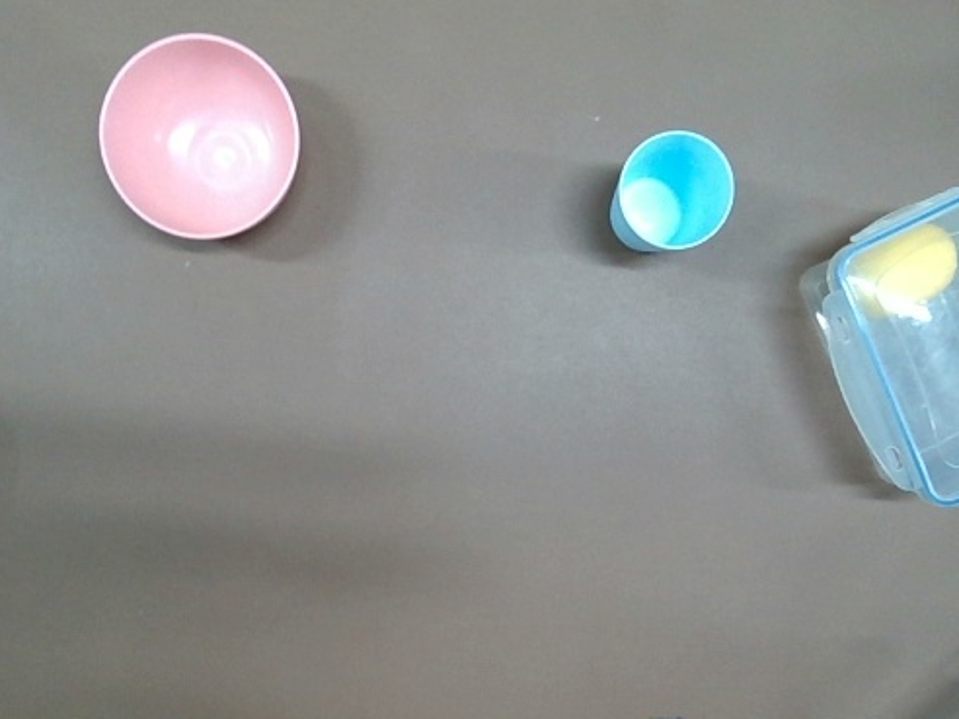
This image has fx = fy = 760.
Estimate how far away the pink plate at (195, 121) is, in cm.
51.0
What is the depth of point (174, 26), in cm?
55.1
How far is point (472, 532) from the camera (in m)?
0.60
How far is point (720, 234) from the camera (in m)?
0.58
